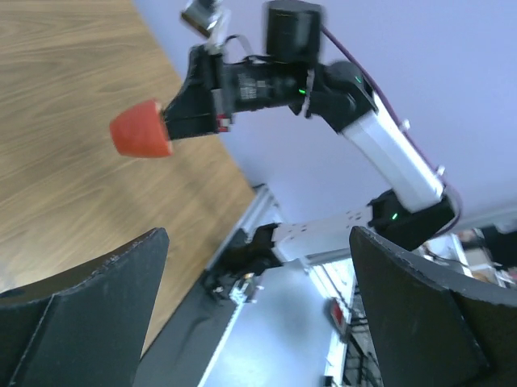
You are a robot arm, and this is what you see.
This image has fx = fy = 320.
Operator: Ignore everything else; how wide is the orange mug at (141, 129) (metres)? Answer in JSON.
Robot: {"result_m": 0.064}
